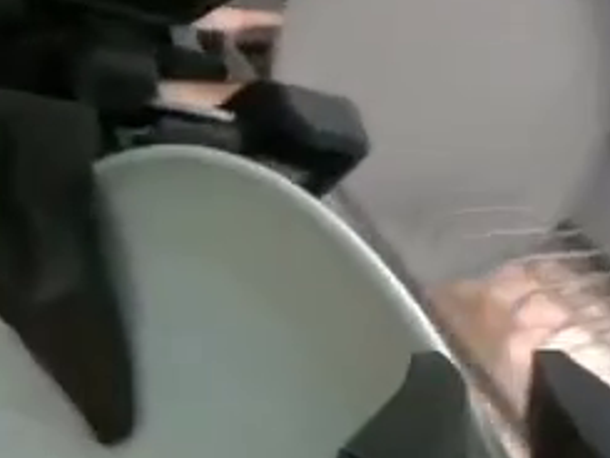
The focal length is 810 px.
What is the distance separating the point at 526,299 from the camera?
549 mm

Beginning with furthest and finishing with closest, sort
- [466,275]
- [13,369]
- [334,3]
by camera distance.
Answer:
[466,275]
[334,3]
[13,369]

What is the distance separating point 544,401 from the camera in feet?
0.295

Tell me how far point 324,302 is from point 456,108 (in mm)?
411

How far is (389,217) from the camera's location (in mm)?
530

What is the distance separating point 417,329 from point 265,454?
4.5cm

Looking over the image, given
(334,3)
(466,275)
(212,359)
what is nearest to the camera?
(212,359)

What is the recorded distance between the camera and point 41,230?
0.622ft

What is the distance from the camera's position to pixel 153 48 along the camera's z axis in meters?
0.231

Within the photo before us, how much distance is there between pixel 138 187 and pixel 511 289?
41.5 centimetres

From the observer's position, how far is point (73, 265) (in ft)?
0.604

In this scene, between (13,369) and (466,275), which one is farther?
(466,275)

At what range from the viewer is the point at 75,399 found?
183mm

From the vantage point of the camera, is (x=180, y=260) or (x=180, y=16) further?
(x=180, y=16)

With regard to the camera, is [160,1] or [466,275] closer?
[160,1]

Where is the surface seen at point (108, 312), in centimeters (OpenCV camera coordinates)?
(-4.1, 1.8, 18.3)

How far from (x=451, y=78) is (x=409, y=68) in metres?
0.033

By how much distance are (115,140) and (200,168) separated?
0.057 m

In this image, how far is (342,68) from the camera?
1.611 ft

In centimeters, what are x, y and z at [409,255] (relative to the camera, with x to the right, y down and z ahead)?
(7.0, 1.7, 53.9)

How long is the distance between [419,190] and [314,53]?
0.379ft

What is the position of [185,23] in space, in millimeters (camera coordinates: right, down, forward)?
(-31, -56, 232)

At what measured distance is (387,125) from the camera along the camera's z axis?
51.5cm
